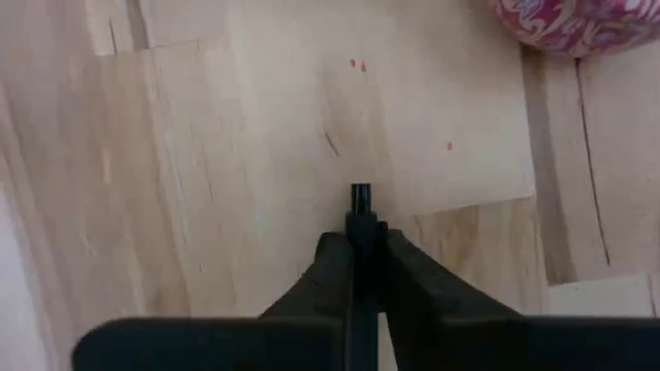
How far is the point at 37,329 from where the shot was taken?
0.096m

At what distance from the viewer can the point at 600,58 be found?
8.6cm

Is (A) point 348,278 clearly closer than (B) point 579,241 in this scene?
Yes

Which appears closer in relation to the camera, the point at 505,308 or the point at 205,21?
the point at 505,308

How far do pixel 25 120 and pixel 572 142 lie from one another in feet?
0.480

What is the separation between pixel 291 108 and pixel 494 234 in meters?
0.065

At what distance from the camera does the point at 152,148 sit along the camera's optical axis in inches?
3.50

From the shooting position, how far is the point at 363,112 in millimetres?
88

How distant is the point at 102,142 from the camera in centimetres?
8.9

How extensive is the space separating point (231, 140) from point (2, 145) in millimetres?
61

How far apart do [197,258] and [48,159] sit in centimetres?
4.8

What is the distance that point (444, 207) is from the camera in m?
0.091

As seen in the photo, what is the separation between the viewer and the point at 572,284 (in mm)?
94

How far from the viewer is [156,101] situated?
0.286 feet

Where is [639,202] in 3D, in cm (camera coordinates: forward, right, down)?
(9.1, 8.5, 0.4)

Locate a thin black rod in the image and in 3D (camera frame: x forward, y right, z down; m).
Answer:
(360, 207), at (0.090, 0.008, 0.006)

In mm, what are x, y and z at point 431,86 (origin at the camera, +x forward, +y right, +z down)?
(87, 26, -26)
